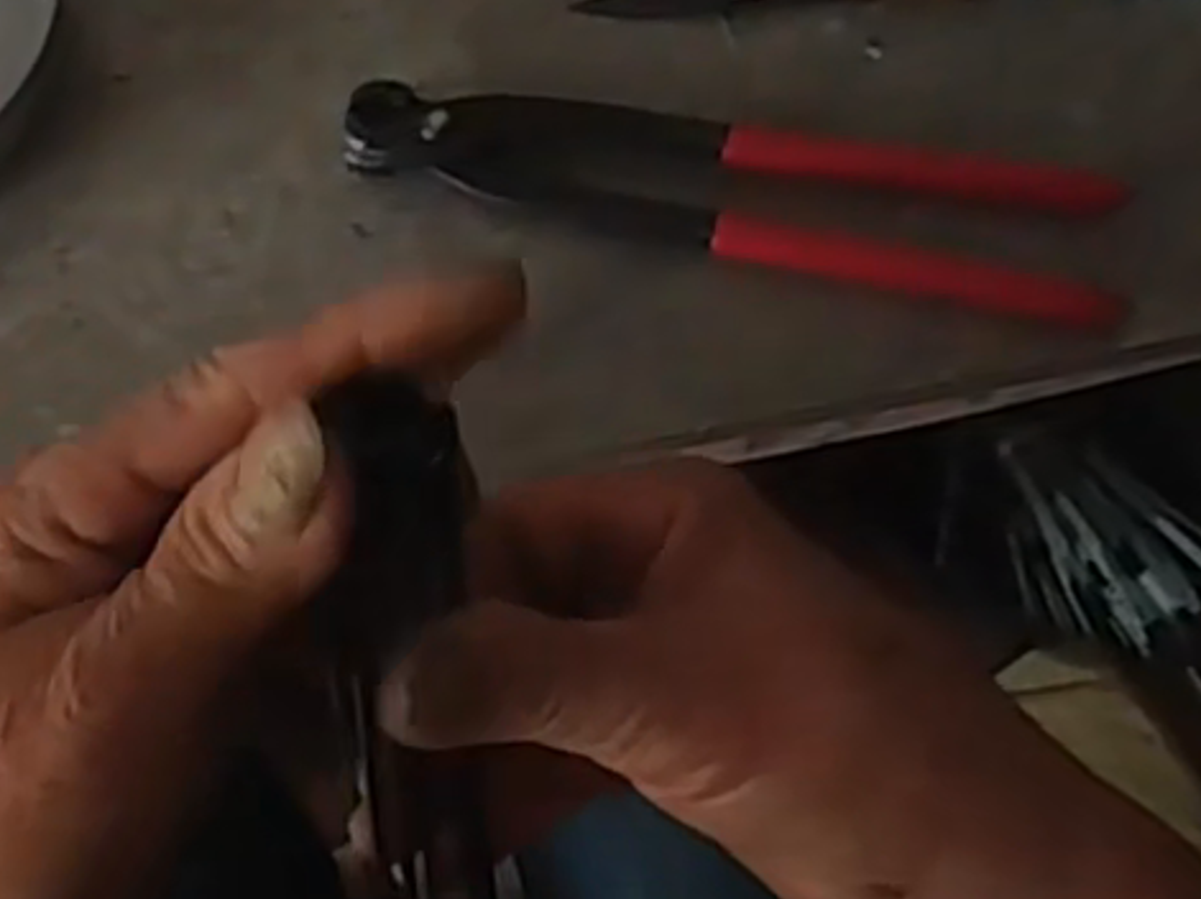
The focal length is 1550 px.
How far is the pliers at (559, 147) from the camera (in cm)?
40.1
